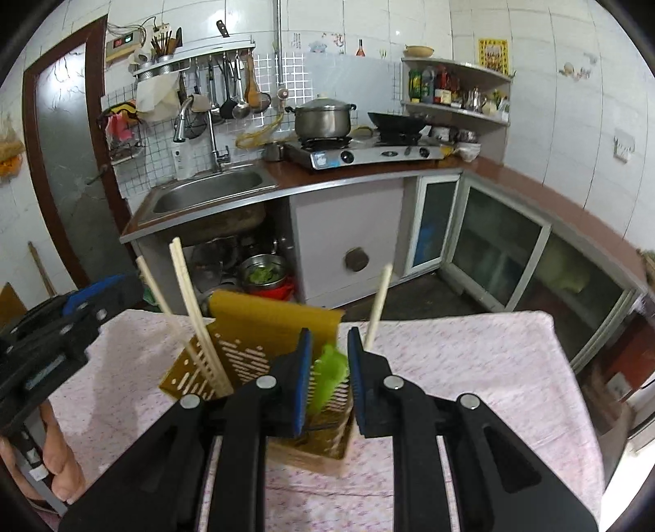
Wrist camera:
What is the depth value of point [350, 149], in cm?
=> 90.8 centimeters.
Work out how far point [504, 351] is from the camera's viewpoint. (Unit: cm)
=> 29.7 centimeters.
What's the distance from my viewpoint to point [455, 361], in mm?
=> 298 millimeters.
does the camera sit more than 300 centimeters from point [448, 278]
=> No.
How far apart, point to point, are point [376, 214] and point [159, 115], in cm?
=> 110.8 centimeters.
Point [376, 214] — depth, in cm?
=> 112.4 centimeters.
